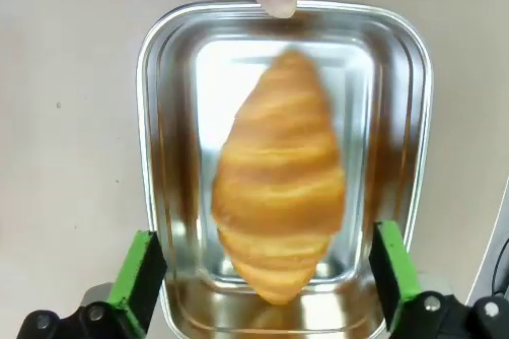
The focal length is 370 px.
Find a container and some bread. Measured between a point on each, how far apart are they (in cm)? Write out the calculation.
Container: at (156, 211), depth: about 16.9 cm
Bread: at (279, 186), depth: about 16.7 cm
Gap in the image plane: about 5.9 cm
Depth gap = 16.9 - 16.7 = 0.2 cm
Straight-line distance = sqrt(gap in the image plane^2 + depth gap^2) = sqrt(5.9^2 + 0.2^2) = 5.9 cm
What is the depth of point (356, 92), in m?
0.203
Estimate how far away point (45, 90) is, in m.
0.204
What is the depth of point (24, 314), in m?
0.267
